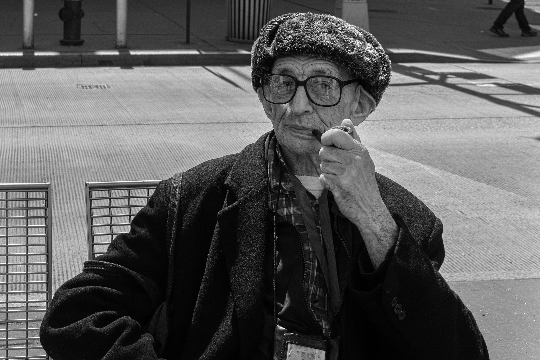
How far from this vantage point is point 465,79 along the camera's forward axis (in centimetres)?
1198

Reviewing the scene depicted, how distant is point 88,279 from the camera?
7.32 feet

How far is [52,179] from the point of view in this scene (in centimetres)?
597

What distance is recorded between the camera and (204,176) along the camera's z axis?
2387 millimetres

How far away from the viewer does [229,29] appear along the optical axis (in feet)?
46.2

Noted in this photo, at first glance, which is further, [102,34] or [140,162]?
[102,34]

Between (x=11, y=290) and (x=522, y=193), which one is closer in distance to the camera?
(x=11, y=290)

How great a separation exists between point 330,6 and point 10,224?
16947 millimetres

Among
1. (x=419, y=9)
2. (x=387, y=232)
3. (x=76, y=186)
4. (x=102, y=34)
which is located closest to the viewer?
(x=387, y=232)

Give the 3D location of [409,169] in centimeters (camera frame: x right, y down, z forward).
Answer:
(136, -11, 673)

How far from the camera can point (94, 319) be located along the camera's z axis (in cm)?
215

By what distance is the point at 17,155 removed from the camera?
6.61 meters

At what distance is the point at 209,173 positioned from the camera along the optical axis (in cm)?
240

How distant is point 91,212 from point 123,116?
18.0 ft

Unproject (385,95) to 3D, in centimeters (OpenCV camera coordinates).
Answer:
(171, -125, 1021)

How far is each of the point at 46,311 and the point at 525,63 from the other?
44.4ft

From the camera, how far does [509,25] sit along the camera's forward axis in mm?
18609

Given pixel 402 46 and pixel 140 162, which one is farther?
pixel 402 46

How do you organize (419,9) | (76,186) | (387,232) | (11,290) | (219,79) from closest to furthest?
(387,232)
(11,290)
(76,186)
(219,79)
(419,9)

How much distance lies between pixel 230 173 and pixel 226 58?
10401 mm

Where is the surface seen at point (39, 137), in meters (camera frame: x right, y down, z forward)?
(-2.42, -0.45, 7.24)

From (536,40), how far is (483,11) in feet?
18.4

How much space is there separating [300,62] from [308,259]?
659 mm
